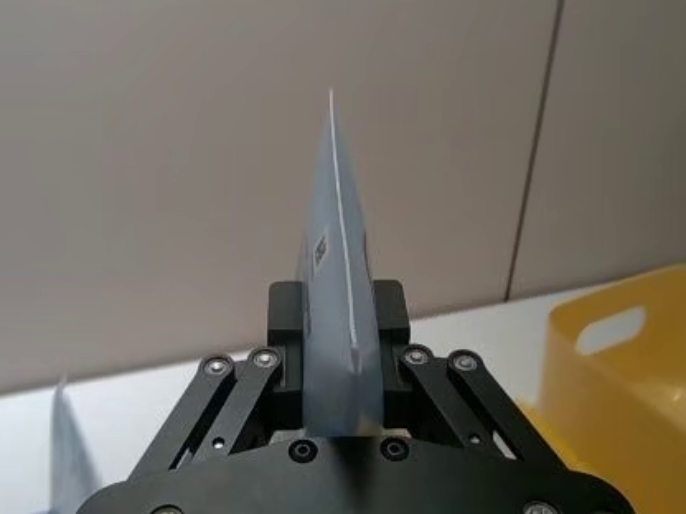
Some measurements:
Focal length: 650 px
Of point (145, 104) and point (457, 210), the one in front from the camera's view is point (145, 104).
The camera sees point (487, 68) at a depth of 57.9 cm.
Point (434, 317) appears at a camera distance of 70.8 cm.
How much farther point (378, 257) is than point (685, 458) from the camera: 25.1 cm.
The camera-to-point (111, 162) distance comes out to 46.3 cm.
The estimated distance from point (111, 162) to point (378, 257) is 27.4 cm.
